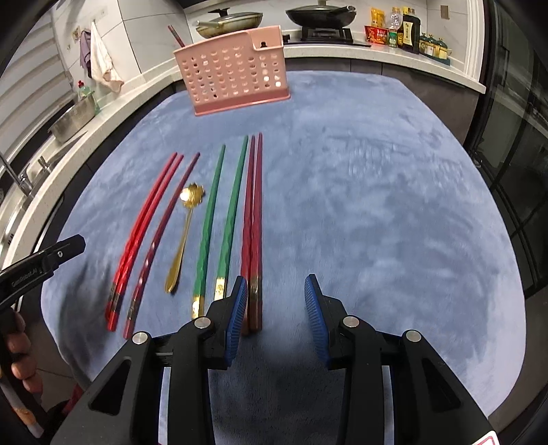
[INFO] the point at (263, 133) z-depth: 0.270 m
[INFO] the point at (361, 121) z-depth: 0.264 m
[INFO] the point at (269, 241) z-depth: 0.175 m
